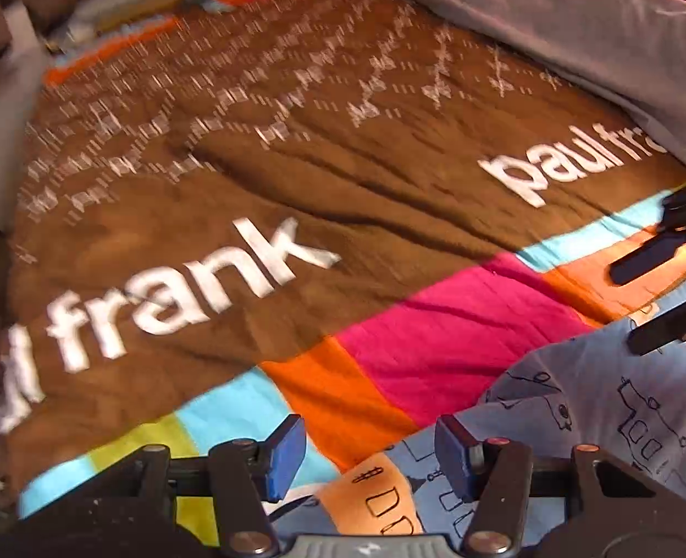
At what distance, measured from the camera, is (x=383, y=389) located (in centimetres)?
23.8

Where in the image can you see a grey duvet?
(613, 36)

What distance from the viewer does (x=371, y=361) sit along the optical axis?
0.249m

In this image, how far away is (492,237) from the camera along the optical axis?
0.303m

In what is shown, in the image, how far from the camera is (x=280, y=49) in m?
0.552

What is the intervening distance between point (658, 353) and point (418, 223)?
0.701 feet

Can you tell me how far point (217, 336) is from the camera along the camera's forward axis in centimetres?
26.0

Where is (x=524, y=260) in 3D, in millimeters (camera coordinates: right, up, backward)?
(137, 17, -290)

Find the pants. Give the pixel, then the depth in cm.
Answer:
(657,410), 20.3 cm

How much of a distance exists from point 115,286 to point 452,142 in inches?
13.00

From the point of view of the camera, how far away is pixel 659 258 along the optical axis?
211 mm

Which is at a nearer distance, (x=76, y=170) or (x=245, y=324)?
(x=245, y=324)

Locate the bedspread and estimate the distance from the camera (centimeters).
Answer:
[311, 173], 35.4 centimeters

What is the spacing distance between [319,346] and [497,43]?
583 millimetres

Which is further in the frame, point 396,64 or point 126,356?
point 396,64

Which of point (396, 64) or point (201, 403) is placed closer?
point (201, 403)

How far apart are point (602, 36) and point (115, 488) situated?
27.09 inches

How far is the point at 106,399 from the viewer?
0.224 m

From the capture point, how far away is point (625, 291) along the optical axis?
0.270 meters

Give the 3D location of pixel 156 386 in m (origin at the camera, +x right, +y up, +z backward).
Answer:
(-0.120, -0.065, -0.235)
